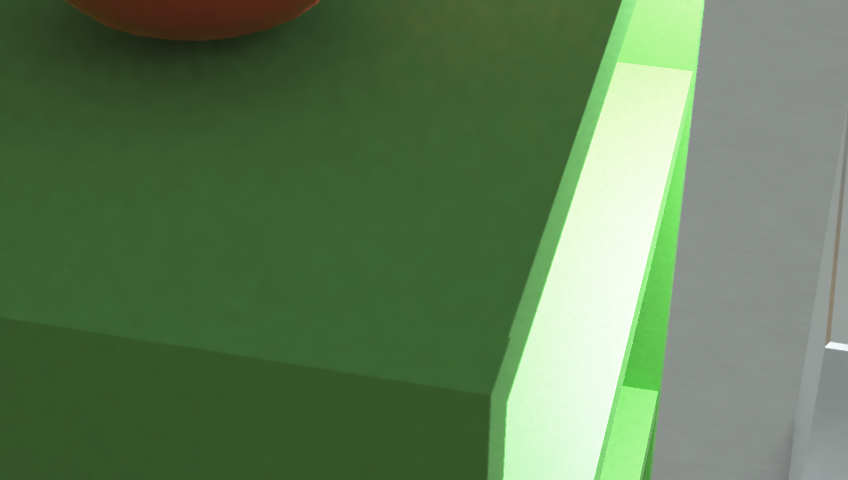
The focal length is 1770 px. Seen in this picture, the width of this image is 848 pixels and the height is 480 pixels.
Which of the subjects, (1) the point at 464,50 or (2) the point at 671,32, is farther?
(2) the point at 671,32

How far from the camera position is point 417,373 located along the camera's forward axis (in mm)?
261

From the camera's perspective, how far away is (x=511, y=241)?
29.2 centimetres

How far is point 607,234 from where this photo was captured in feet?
1.888

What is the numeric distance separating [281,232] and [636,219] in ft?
1.000

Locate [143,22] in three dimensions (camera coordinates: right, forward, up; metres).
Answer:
(-0.052, 0.327, 0.040)

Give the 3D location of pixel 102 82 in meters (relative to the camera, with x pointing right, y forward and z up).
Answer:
(-0.061, 0.336, 0.030)

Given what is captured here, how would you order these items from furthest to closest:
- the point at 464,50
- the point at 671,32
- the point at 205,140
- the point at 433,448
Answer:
the point at 671,32, the point at 464,50, the point at 205,140, the point at 433,448

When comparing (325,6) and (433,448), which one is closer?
(433,448)

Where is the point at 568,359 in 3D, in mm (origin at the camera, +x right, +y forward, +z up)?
(42, 519, -35)

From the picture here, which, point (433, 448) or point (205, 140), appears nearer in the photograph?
point (433, 448)

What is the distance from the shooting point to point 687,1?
65.6cm

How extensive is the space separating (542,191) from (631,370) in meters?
0.458

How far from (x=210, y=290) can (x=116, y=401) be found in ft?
0.074

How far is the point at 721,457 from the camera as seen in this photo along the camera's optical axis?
2237mm

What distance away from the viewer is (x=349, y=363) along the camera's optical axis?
0.862 feet

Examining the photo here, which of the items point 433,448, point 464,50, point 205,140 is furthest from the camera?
point 464,50

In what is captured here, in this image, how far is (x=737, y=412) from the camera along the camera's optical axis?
231.3cm

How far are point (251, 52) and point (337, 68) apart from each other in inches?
0.72

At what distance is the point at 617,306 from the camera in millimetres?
542

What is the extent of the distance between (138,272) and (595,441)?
23.1 cm

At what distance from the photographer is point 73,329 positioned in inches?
10.60

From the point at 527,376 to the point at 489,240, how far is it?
225mm
